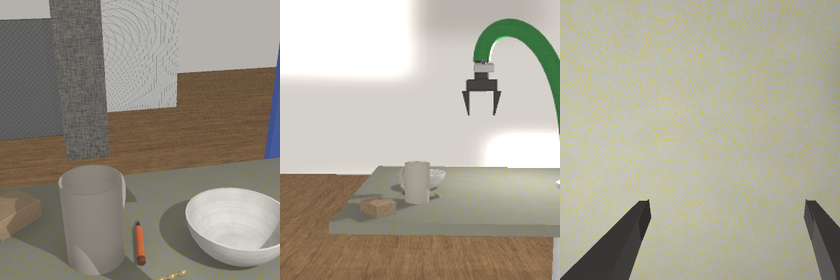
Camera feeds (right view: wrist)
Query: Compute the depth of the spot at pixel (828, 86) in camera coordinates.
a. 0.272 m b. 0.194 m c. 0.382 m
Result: c
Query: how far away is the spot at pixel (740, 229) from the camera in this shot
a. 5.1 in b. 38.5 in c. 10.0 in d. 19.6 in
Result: d
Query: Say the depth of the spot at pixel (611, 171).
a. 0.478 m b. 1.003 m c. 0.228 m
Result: a
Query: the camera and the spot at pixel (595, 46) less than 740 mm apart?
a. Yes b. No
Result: a
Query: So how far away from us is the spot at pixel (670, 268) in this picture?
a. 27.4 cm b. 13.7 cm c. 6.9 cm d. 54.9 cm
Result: d
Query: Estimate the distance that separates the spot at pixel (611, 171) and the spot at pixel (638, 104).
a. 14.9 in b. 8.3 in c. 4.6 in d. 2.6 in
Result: c
